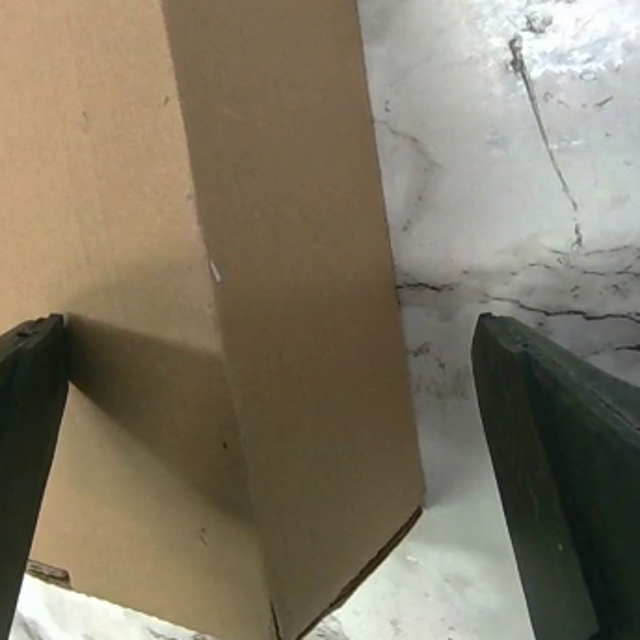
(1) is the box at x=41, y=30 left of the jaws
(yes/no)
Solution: yes
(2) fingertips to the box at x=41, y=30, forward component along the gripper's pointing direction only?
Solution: approximately 40 millimetres
